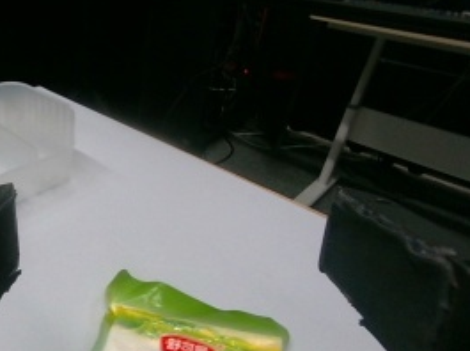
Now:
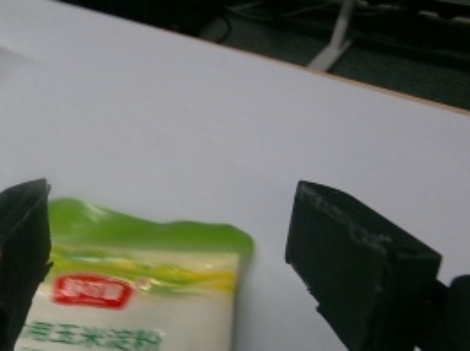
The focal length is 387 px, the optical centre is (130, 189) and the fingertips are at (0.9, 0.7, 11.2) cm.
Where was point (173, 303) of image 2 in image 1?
out of view
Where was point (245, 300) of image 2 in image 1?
out of view
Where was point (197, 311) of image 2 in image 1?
out of view
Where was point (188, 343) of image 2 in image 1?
out of view
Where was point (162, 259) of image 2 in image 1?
[231, 334]
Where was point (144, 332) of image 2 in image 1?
out of view
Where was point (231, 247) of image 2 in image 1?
[274, 333]
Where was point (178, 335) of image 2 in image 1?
out of view
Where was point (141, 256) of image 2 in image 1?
[217, 329]
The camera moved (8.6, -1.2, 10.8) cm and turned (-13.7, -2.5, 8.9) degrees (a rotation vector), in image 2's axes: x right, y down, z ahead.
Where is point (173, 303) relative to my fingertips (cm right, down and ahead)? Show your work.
Match in image 1: out of view, so can't triangulate
Estimated depth ≈ 18.1 cm
Right of the camera = (x - centre x) * depth / focal length = (173 - 130) * 18.1 / 387 = 2.0 cm
Down from the camera = (y - centre y) * depth / focal length = (303 - 189) * 18.1 / 387 = 5.3 cm
From the fingertips = (right, down, depth) - fingertips = (2.0, 5.3, 18.1) - (0.9, 0.7, 11.2) = (1.1, 4.6, 6.9) cm
If I closed now, would that point be between the fingertips? no
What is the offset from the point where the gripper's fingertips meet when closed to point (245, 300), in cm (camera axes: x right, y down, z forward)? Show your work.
Match in image 1: out of view, so can't triangulate
Estimated depth ≈ 20.3 cm
Right of the camera = (x - centre x) * depth / focal length = (245 - 130) * 20.3 / 387 = 6.0 cm
Down from the camera = (y - centre y) * depth / focal length = (300 - 189) * 20.3 / 387 = 5.8 cm
From the fingertips = (right, down, depth) - fingertips = (6.0, 5.8, 20.3) - (0.9, 0.7, 11.2) = (5.1, 5.1, 9.1) cm
If I closed now, would that point be between the fingertips? no
